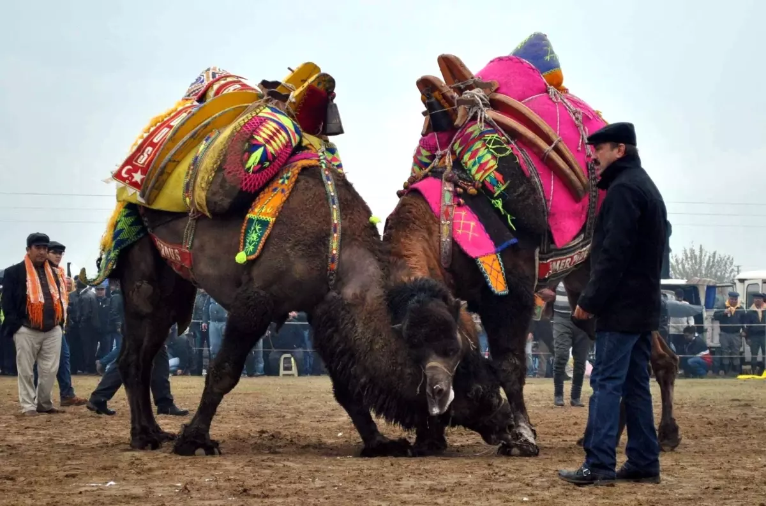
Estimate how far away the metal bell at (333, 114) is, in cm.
917.2
